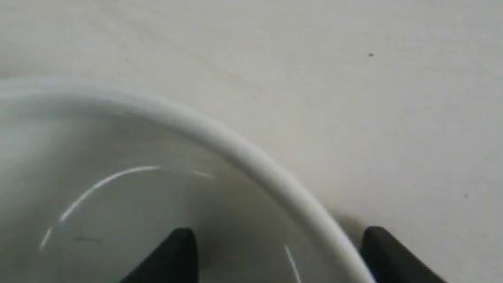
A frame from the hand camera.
Right now, the White ceramic bowl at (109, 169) is 54 mm from the gripper tips.
